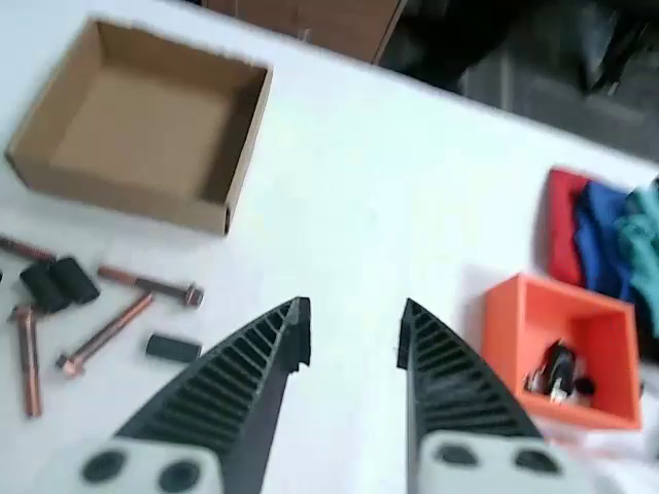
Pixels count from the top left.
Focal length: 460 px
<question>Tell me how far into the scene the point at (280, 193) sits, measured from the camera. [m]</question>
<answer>about 0.398 m</answer>
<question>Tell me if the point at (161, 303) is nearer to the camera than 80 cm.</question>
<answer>yes</answer>
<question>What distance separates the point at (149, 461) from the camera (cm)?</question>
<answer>about 7.3 cm</answer>
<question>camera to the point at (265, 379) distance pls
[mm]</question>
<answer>about 102 mm</answer>
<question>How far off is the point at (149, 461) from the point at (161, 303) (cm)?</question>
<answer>about 28.1 cm</answer>
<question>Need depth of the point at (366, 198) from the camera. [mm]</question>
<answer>about 418 mm</answer>
